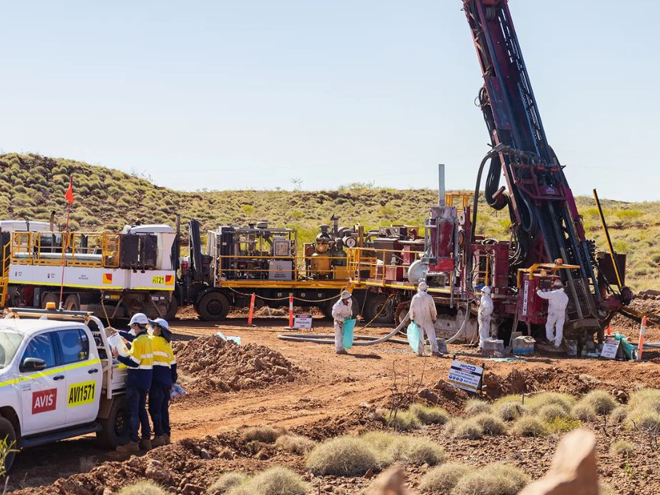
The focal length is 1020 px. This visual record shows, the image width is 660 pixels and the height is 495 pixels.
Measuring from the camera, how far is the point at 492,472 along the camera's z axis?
10.0m

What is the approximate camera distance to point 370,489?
9550mm

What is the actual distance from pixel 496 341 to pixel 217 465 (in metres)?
11.0

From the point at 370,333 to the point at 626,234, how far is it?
34386mm

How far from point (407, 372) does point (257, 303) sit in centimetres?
1226

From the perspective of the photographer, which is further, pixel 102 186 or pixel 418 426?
pixel 102 186

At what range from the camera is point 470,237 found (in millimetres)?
21807

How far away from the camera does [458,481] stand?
1003 centimetres

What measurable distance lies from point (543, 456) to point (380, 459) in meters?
1.91

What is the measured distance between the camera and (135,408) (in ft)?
38.0

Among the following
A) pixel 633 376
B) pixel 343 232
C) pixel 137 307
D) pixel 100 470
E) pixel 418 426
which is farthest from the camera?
pixel 343 232

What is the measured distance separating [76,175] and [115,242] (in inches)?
1785

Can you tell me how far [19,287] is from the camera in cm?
2685

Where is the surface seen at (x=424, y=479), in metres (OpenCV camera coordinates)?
(0.95, 2.34, 10.32)

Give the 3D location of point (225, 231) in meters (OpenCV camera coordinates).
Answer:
(-2.98, -0.47, 29.17)

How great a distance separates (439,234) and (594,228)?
37416 mm

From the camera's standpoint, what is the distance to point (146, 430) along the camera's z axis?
11713 millimetres

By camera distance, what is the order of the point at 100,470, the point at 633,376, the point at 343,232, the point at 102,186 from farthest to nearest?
the point at 102,186, the point at 343,232, the point at 633,376, the point at 100,470

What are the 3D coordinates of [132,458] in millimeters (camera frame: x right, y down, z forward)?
(-2026, 2164, 10395)

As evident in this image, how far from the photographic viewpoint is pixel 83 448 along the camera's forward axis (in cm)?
1210

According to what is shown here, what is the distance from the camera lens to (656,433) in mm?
12916

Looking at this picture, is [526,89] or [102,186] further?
[102,186]

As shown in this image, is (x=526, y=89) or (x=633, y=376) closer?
(x=633, y=376)
